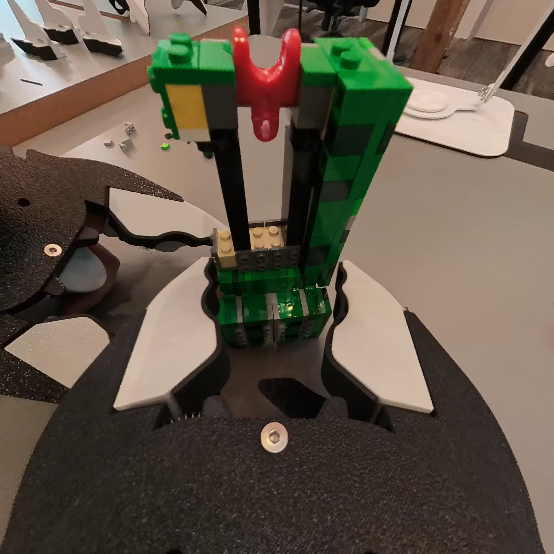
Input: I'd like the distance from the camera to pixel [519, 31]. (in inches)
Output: Its depth is about 87.9 inches.
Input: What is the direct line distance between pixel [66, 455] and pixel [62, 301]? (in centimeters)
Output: The distance is about 12.2 centimeters.
